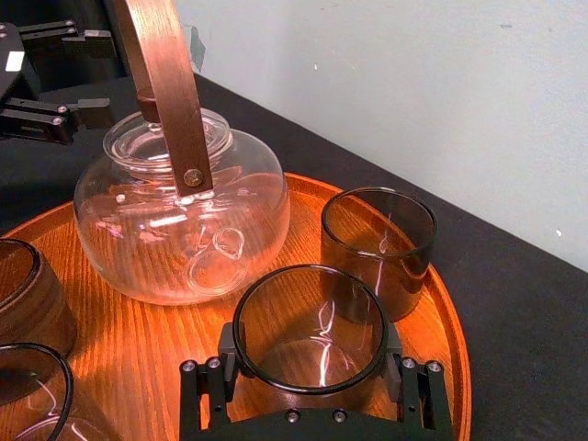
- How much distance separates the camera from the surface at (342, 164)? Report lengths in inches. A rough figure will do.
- Its depth is about 16 inches.
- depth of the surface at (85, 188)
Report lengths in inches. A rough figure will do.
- Looks like 9 inches.
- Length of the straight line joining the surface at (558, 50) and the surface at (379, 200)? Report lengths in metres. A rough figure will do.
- 0.15 metres or so.
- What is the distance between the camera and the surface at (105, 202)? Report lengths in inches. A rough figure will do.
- 8 inches or so.
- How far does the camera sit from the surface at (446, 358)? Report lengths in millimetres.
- Roughly 201 millimetres.
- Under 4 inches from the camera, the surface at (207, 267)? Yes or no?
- no
